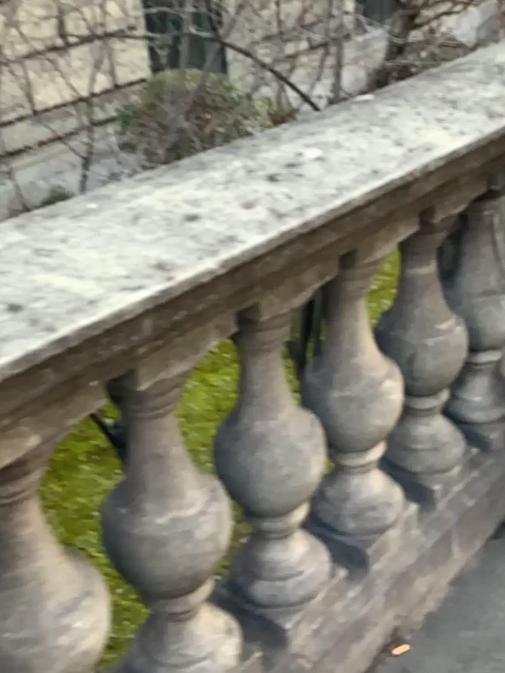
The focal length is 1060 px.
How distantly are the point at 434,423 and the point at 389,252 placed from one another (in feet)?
1.31

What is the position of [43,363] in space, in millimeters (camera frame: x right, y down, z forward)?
(-226, 28, 1169)

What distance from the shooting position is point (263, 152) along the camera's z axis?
1.69m

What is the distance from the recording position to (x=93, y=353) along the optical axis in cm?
127

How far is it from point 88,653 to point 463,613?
0.99 meters

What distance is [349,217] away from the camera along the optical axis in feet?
5.20

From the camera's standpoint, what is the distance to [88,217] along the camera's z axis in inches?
56.1

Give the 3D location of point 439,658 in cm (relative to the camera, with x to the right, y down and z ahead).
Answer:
(37, 64, 212)

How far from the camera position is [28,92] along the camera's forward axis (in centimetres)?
255

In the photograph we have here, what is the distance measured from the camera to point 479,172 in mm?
1897

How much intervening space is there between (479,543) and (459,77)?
104 centimetres

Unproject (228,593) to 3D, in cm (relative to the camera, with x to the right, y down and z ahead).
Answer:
(-4, 45, 188)

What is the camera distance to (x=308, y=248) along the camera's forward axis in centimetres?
159

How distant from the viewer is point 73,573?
150cm

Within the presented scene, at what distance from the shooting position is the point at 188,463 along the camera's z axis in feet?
6.69
